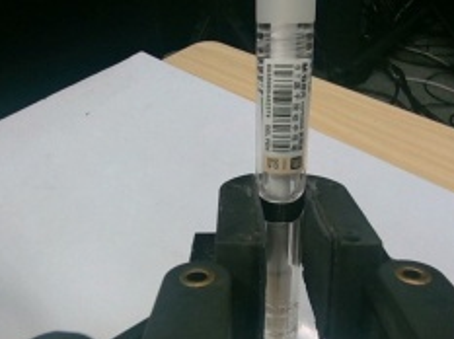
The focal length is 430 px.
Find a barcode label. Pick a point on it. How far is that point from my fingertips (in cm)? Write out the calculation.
Where the fingertips would meet: at (274, 211), depth ≈ 11.2 cm
Barcode label: at (283, 73), depth ≈ 8.0 cm
Forward = object depth − fingertip depth = 8.0 − 11.2 = -3.2 cm
Right of the fingertips ≈ -0.1 cm
Down from the fingertips ≈ -2.8 cm
Total distance = √(forward² + right² + down²) = √((-3.2)² + (-0.1)² + (-2.8)²) = 4.3 cm
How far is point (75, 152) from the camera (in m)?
0.349
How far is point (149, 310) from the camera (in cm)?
23.8
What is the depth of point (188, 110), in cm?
38.1
